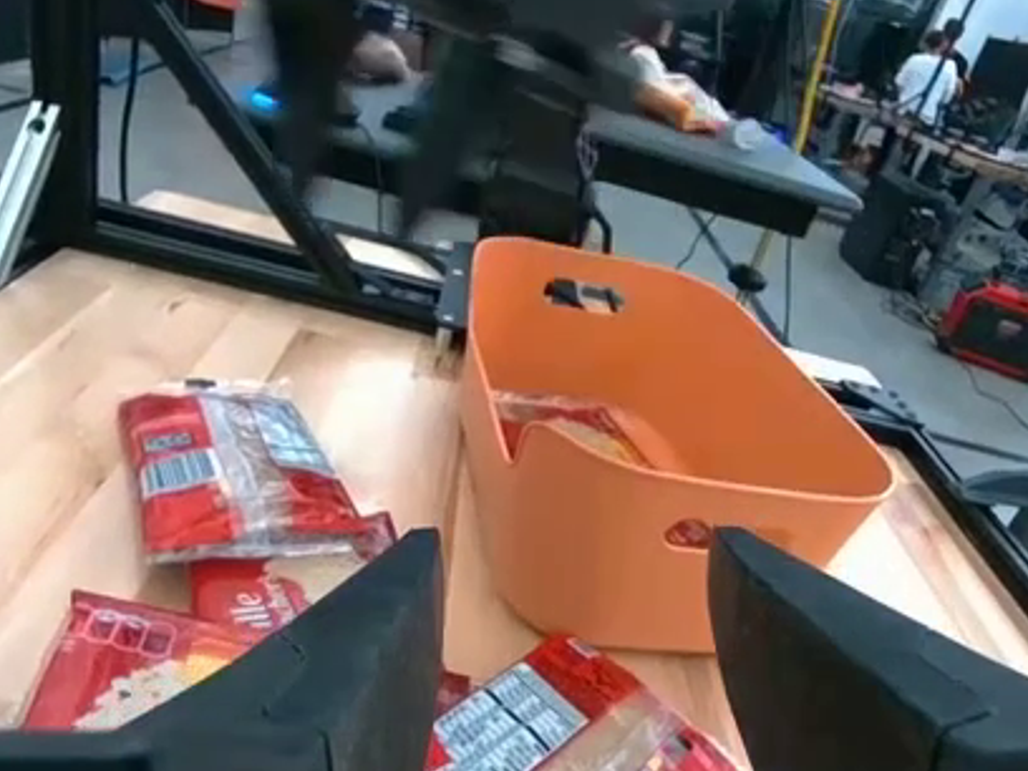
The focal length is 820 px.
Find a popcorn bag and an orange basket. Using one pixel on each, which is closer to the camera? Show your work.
Popcorn bag: at (243, 492), depth ≈ 40.1 cm
Orange basket: at (769, 464), depth ≈ 49.0 cm
Compare the depths: 40.1 < 49.0
Closer: popcorn bag
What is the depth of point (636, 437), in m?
0.60
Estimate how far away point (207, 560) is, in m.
0.37
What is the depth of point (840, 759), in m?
0.07
